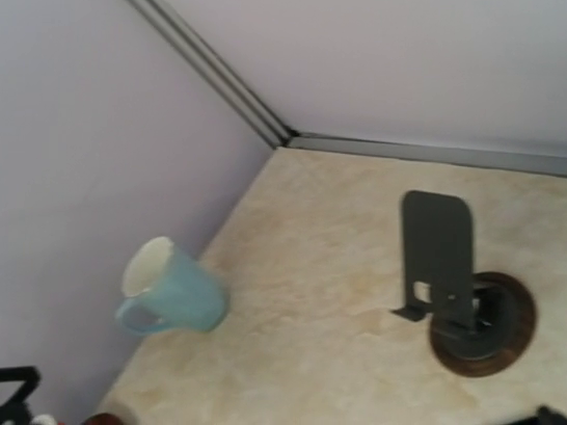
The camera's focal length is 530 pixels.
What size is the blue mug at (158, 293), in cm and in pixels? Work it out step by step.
Real size ≈ 12.2 cm
Opposite edges: (127, 267), (204, 331)
Size in pixels = sqrt((204 - 127)^2 + (331 - 267)^2) = 100 px
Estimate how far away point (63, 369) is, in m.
0.696
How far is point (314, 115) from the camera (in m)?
0.750
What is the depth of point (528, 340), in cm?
37.9
